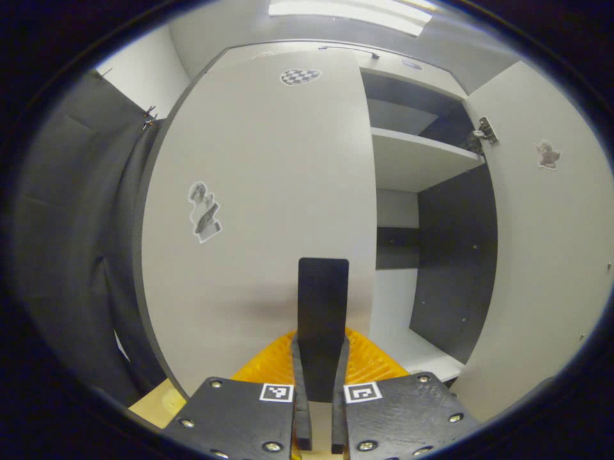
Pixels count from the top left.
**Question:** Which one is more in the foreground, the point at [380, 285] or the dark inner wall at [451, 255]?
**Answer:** The dark inner wall at [451, 255].

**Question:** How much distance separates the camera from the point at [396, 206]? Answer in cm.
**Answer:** 49.7 centimeters.

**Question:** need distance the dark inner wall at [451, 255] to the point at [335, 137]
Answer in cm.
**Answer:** 37.4 centimeters.

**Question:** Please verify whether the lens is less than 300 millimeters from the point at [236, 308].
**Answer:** Yes.

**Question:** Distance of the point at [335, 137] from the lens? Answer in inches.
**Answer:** 7.9 inches.

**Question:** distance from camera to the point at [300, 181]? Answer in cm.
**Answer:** 19.3 centimeters.

